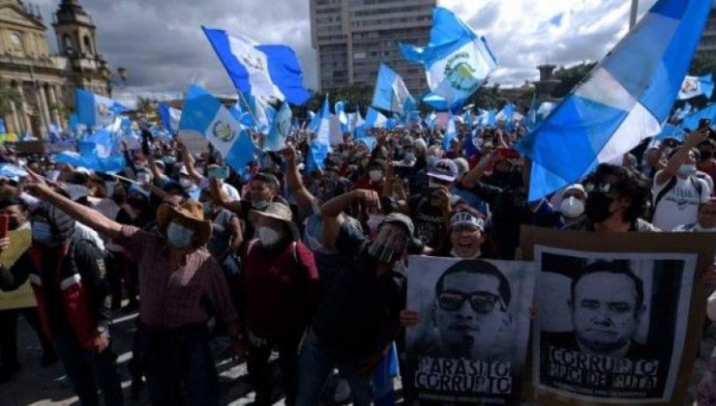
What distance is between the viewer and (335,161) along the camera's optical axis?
30.3 ft

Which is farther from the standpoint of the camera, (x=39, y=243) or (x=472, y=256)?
(x=39, y=243)

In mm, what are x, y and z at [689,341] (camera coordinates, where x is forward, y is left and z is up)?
(2043, -1536, -644)

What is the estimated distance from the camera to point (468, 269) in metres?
2.20

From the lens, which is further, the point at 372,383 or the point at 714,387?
the point at 372,383

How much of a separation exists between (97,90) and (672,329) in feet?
281

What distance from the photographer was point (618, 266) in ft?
6.69

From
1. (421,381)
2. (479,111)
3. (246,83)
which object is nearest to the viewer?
(421,381)

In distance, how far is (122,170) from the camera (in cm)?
781

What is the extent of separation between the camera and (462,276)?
2.21m

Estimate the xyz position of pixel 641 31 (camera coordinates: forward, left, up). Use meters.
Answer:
(2.49, -1.60, 0.97)

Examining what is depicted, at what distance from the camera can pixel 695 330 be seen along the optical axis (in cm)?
203

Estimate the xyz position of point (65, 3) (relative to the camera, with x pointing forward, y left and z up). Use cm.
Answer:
(6694, 4445, 3034)

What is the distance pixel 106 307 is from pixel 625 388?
3139 millimetres

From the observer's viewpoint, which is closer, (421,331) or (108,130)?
(421,331)

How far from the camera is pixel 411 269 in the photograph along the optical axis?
2230mm

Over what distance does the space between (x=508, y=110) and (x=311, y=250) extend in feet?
61.0

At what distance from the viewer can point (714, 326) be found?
4.59 m

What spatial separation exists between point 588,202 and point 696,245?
0.49m

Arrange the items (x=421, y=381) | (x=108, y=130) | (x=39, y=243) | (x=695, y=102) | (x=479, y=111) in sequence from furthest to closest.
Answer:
(x=695, y=102) > (x=479, y=111) > (x=108, y=130) > (x=39, y=243) > (x=421, y=381)

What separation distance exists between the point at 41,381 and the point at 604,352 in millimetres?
4715

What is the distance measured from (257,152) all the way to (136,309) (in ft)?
9.96

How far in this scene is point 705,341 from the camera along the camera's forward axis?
14.2 feet
